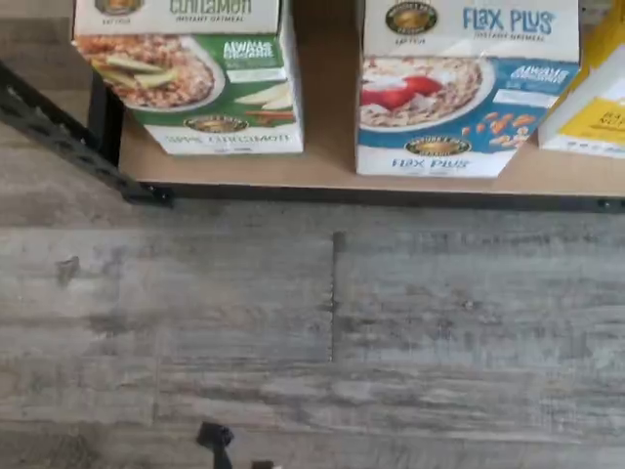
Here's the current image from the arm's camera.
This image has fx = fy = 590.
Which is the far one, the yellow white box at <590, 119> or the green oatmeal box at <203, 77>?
yellow white box
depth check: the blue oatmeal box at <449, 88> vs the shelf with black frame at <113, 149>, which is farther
shelf with black frame
